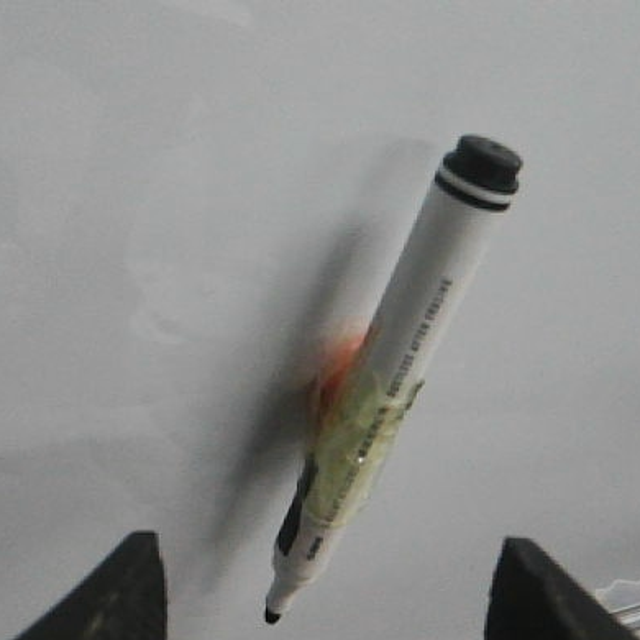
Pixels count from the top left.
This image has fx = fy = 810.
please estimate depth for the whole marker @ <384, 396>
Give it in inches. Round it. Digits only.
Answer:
7
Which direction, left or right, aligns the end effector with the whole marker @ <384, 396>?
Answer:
right
